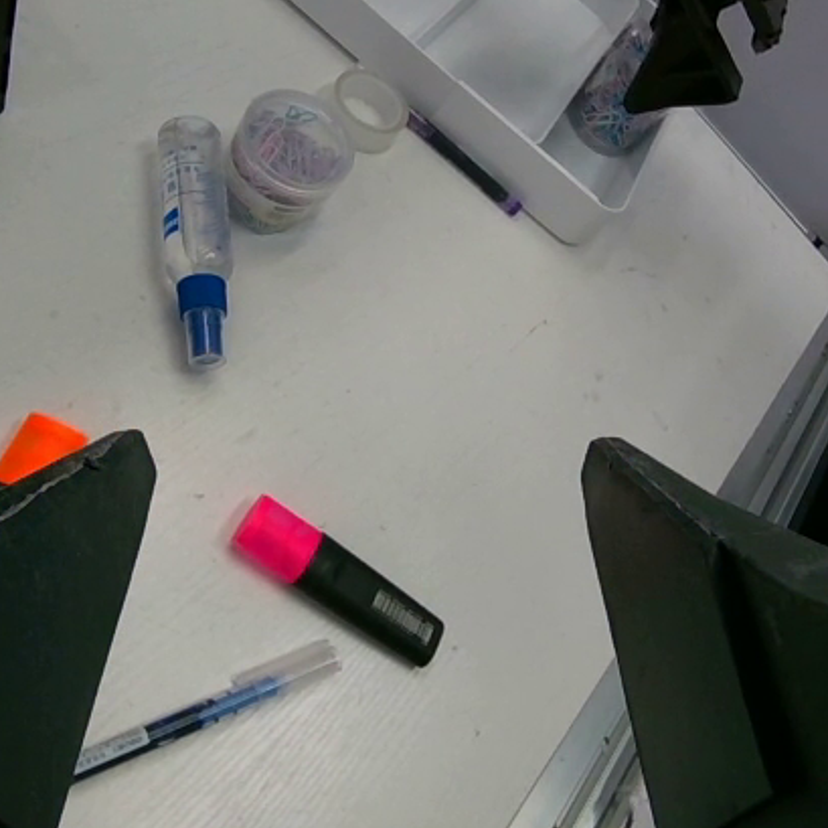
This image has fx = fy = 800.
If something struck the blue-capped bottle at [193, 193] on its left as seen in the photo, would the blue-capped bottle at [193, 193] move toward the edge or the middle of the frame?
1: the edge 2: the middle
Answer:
2
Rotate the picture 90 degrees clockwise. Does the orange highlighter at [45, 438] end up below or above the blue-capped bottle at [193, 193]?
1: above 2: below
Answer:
1
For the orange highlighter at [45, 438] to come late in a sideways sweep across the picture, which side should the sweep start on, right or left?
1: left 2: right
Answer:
2
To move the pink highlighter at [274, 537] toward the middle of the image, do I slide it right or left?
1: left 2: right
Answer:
2
